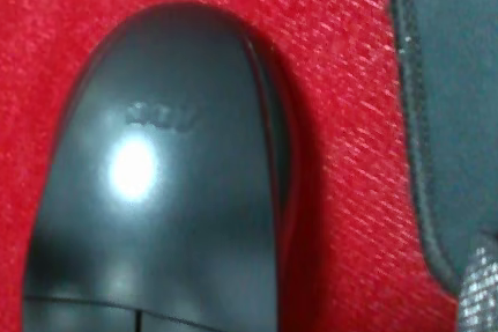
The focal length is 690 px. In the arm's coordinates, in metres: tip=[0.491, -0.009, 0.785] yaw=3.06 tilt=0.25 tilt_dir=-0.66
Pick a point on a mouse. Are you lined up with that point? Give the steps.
Mouse: at (163, 201)
Spot straight below the gripper: (201, 250)
Offset right in the picture ≈ -0.008 m
Offset up in the picture ≈ 0.008 m
Picture right, in the arm's axes = (cos(yaw), sin(yaw)) = (cos(3.06), sin(3.06)) = (-0.997, 0.082)
Picture up, in the arm's axes = (-sin(yaw), cos(yaw)) = (-0.082, -0.997)
Move = offset right * picture right + offset up * picture up = -0.008 * (-0.997, 0.082) + 0.008 * (-0.082, -0.997) = (0.007, -0.009) m
Goal = tip + move = (0.491, -0.009) + (0.007, -0.009) = (0.498, -0.018) m
Distance to move = sqrt(0.007^2 + (-0.009)^2) = 0.011 m
Lined up (within 0.02 m)? 0.011 < 0.02, so yes
